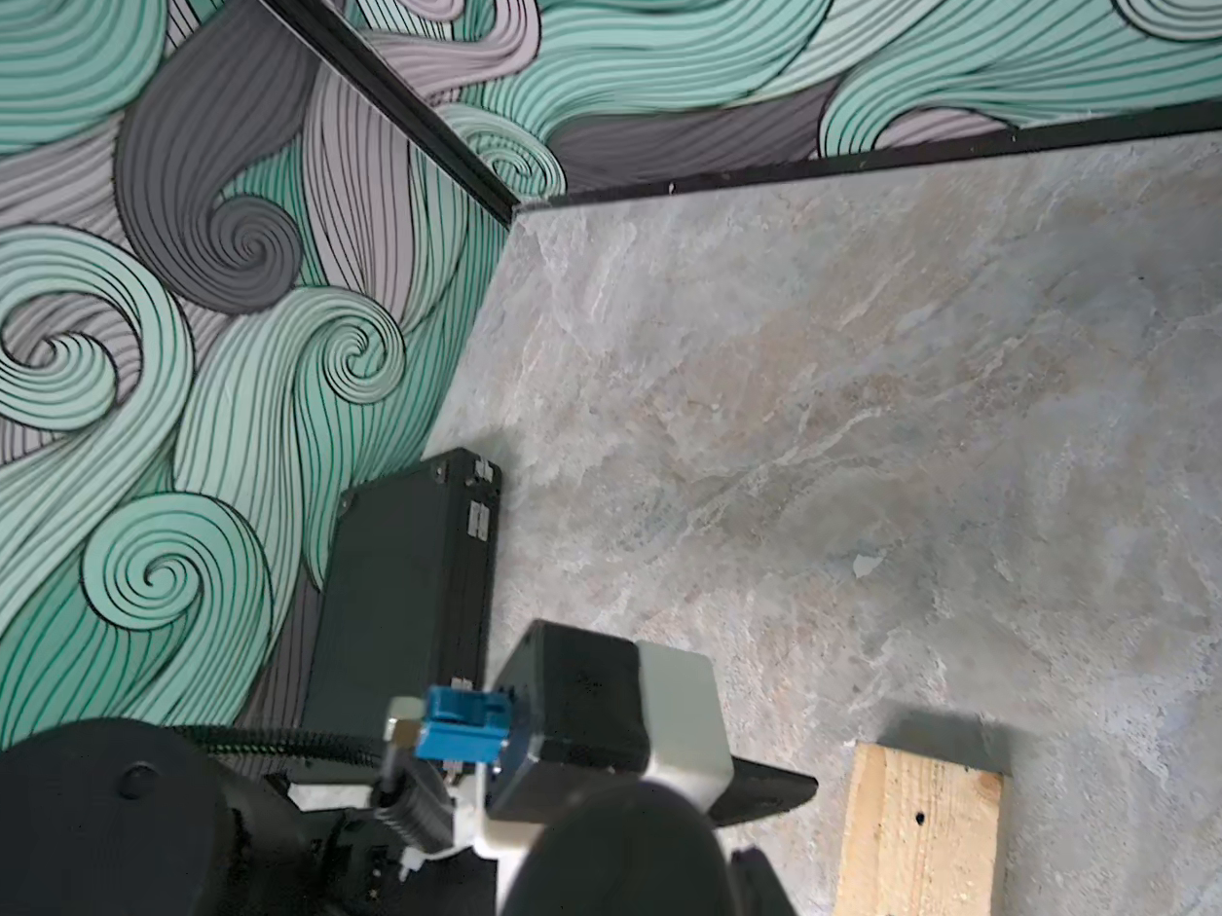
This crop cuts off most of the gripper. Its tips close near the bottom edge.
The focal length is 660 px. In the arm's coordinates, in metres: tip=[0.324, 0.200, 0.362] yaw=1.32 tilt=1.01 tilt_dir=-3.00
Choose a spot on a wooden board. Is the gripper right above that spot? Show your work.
Wooden board: at (924, 804)
Where the gripper would land: (963, 854)
Gap right in the picture ≈ -0.015 m
Gap up in the picture ≈ 0.022 m
Picture right, in the arm's axes = (cos(yaw), sin(yaw)) = (cos(1.32), sin(1.32)) = (0.248, 0.969)
Picture up, in the arm's axes = (-sin(yaw), cos(yaw)) = (-0.969, 0.248)
Move = gap right × picture right + gap up × picture up = -0.015 × (0.248, 0.969) + 0.022 × (-0.969, 0.248) = (-0.025, -0.009) m
Target = tip + move = (0.324, 0.200) + (-0.025, -0.009) = (0.299, 0.191) m
Distance to move = √((-0.025)² + (-0.009)²) = 0.027 m
Lined up (within 0.02 m)? 0.027 ≥ 0.02, so no
